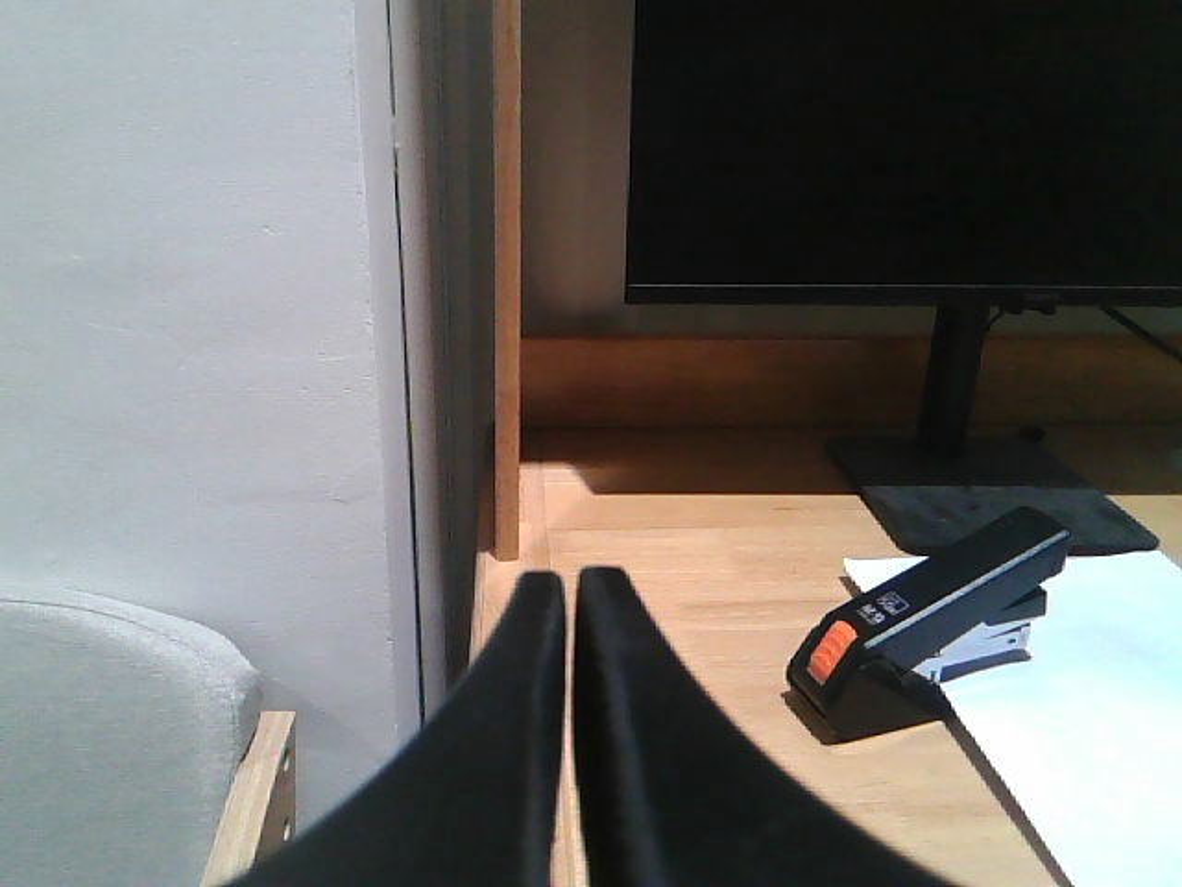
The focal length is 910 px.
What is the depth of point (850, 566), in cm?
57.0
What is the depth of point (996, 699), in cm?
45.2
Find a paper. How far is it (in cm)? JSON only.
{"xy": [1077, 725], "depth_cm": 43.7}
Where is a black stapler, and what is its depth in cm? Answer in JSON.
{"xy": [950, 618], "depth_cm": 43.8}
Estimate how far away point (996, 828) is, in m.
0.383
